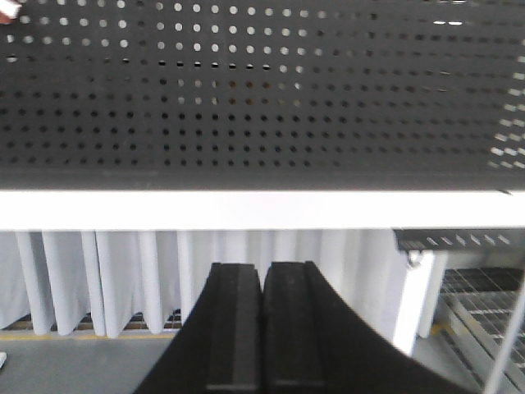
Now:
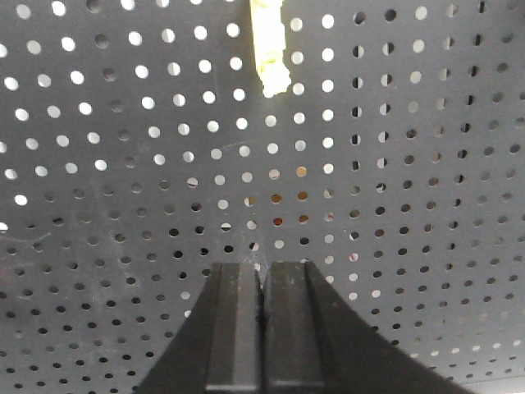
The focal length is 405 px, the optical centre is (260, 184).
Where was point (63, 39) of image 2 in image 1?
out of view
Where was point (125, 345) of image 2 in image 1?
[113, 98]
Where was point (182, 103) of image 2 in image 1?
out of view
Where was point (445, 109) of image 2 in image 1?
out of view
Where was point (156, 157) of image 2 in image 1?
out of view
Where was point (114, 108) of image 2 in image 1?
out of view
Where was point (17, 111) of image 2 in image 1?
out of view
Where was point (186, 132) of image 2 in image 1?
out of view
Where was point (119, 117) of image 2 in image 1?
out of view
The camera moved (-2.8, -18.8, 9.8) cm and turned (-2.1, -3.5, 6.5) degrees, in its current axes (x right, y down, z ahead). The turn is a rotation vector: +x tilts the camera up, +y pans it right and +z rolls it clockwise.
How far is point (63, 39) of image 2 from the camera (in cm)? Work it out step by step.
In image 1: out of view, so can't triangulate
Estimated depth ≈ 19.6 cm
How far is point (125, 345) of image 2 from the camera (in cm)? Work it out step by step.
In image 1: (113, 98)
Lens distortion: small
Corrected for the turn = (113, 98) rotated by (2.1, 3.5, -6.5) degrees = (130, 100)
Shift in y = 100 − 345 = -245 px
Pixels from centre = 100 − 184 = -84 px
Depth = (focal length × move down − pixels from centre × move ahead) / shift = (405 × (-18.8) − (-84) × 9.8) / (-245) = (-7614 − (-823.2)) / (-245) = -6790.8 / (-245) = 27.7 cm
